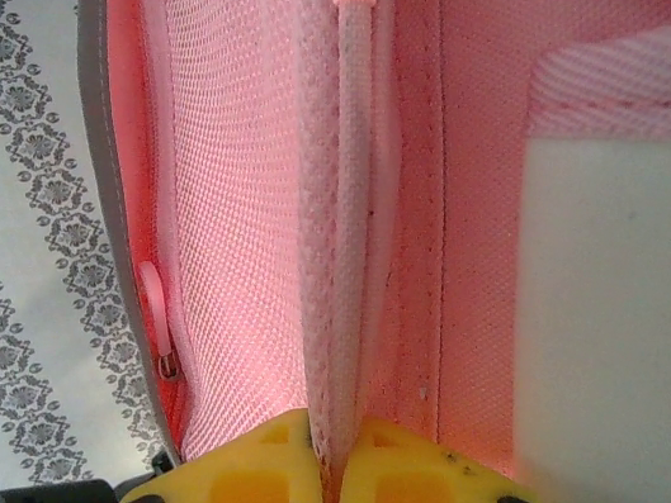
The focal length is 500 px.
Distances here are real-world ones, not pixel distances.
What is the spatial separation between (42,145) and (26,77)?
0.271 feet

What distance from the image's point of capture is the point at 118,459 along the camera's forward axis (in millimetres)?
721

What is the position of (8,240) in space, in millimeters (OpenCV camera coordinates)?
(-413, -14, 620)

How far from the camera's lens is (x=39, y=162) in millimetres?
628

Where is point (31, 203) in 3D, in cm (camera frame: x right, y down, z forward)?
(-38.9, -6.2, 62.8)

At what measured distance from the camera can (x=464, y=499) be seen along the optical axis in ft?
0.205

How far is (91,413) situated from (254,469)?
2.408ft

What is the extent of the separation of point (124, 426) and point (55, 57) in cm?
51.4

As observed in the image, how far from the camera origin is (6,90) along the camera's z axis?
1.968 ft

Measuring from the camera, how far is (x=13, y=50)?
59.9cm

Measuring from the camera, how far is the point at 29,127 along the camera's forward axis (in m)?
0.618

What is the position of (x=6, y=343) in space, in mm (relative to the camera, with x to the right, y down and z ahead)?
(-423, 119, 631)

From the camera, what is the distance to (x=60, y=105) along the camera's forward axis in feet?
2.074

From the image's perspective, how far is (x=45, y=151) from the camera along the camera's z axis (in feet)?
2.065

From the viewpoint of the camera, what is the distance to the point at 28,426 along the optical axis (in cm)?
65.3
